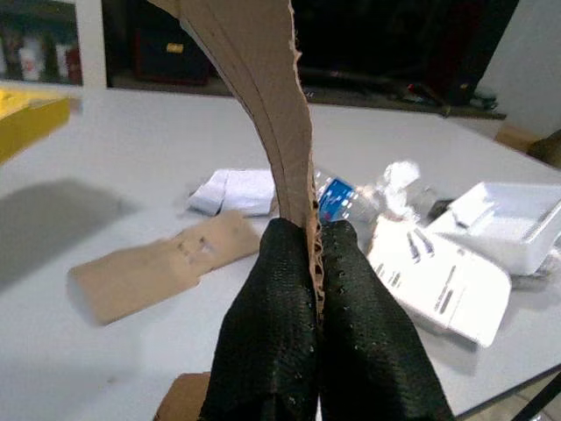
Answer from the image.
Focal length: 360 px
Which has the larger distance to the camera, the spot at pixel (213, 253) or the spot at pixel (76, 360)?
spot at pixel (213, 253)
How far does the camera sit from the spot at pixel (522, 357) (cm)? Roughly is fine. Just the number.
28
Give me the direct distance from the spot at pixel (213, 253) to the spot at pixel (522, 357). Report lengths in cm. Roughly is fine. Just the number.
26
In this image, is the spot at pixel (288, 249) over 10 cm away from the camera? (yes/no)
no
